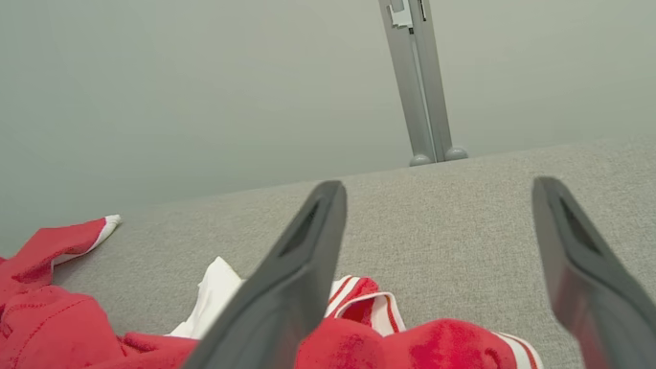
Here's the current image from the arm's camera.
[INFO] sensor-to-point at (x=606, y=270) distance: 0.073 metres.
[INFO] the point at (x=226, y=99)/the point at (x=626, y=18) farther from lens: The point at (x=226, y=99).
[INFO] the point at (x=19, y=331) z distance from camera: 0.358 metres.
